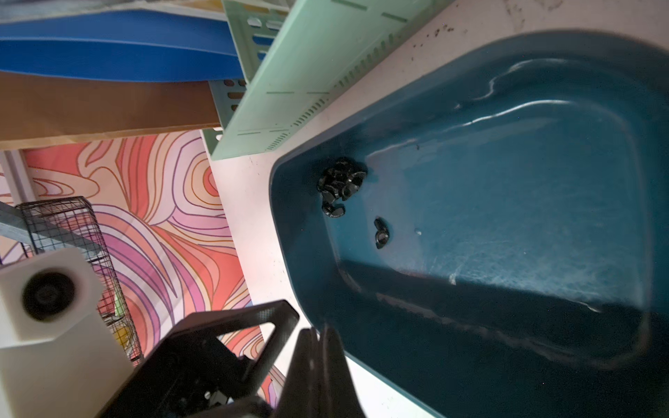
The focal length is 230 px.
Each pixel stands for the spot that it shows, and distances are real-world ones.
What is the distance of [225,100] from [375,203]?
17.7cm

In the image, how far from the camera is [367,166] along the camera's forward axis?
0.697 feet

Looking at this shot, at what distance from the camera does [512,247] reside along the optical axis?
0.460 feet

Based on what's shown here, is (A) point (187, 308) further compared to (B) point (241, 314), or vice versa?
(A) point (187, 308)

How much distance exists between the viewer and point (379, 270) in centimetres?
23.4

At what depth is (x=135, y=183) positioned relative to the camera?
1.971 ft

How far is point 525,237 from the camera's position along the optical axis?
13.4cm

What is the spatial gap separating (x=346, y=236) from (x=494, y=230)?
14.4 cm

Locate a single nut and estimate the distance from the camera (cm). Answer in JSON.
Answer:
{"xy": [381, 232], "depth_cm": 21.3}

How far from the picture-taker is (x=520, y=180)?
129 mm

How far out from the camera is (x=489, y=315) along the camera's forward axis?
160mm

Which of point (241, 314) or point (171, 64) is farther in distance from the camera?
point (171, 64)

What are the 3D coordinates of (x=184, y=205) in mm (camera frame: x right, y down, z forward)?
(-383, -8, 649)

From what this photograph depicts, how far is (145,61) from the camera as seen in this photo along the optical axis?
0.182 m

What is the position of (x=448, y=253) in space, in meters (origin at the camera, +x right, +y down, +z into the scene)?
(0.093, 0.031, 0.173)

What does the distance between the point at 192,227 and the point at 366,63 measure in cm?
63.9

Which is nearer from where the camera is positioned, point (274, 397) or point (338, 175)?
point (338, 175)

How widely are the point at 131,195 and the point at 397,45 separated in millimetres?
693
